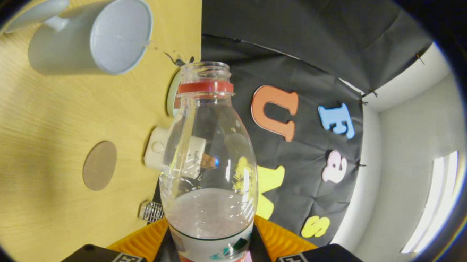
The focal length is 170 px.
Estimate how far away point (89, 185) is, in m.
0.270
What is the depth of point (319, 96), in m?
0.997
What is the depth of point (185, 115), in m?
0.095
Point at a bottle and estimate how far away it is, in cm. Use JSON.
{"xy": [207, 177], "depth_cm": 9.0}
